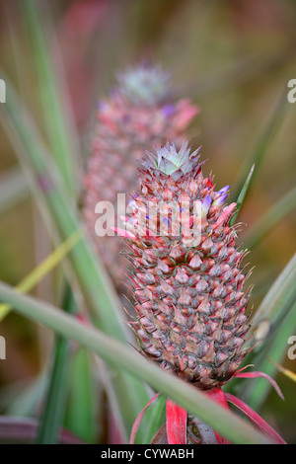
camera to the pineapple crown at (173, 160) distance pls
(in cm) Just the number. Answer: 36.6
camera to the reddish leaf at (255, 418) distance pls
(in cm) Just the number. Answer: 37.3
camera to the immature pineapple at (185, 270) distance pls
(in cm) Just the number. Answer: 36.0
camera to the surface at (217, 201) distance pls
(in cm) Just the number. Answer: 36.6
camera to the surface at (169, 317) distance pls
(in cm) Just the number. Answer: 36.7
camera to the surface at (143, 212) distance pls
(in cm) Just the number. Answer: 36.4
